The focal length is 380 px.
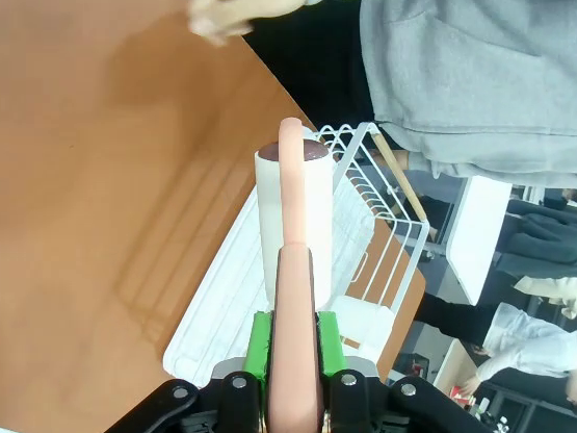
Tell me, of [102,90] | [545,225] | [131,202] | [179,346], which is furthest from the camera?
[545,225]

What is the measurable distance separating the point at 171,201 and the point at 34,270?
18.6 centimetres

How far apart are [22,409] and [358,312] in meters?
0.538

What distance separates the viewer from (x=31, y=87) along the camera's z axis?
0.307 m

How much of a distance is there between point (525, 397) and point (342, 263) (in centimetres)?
410.2

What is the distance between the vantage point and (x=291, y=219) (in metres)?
0.184

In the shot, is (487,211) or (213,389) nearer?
(213,389)

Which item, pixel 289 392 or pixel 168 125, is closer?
pixel 289 392

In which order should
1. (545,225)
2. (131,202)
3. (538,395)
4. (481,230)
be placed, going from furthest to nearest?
1. (538,395)
2. (545,225)
3. (481,230)
4. (131,202)

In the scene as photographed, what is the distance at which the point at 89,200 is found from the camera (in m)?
0.378

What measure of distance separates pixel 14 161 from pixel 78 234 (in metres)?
0.110

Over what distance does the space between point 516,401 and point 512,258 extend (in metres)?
2.858

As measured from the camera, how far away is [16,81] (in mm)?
293

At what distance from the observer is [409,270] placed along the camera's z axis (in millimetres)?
697

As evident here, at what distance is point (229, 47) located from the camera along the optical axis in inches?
18.62

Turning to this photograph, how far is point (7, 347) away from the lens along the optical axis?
317 mm

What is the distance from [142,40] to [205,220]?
0.244 m

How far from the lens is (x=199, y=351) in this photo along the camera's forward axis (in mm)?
513

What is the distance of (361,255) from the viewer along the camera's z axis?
2.510ft

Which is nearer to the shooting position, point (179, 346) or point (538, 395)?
point (179, 346)

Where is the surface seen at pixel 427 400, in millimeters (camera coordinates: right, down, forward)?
(39, 51, 92)

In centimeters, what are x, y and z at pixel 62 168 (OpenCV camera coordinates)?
(-23.8, -5.3, 34.9)

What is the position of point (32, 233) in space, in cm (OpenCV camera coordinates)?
(-26.8, 1.5, 33.3)
